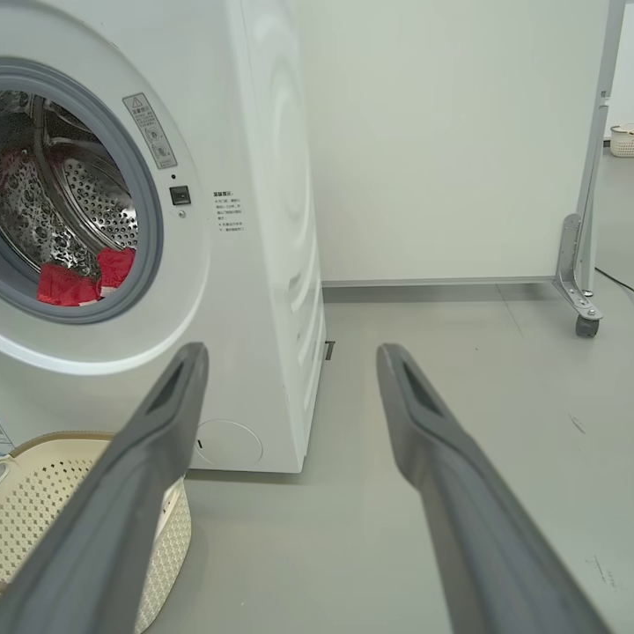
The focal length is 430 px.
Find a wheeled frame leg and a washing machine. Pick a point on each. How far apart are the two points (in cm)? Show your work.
Wheeled frame leg: at (567, 287), depth ≈ 98.6 cm
Washing machine: at (97, 117), depth ≈ 45.0 cm
Difference in the image plane ≈ 87.4 cm
Depth difference = 98.6 - 45.0 = 53.6 cm
Total distance = √(difference in the image plane² + depth difference²) = √(87.4² + 53.6²) = 102.5 cm
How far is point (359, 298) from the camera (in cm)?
123.6
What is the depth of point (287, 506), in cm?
64.3
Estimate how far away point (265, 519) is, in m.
0.63
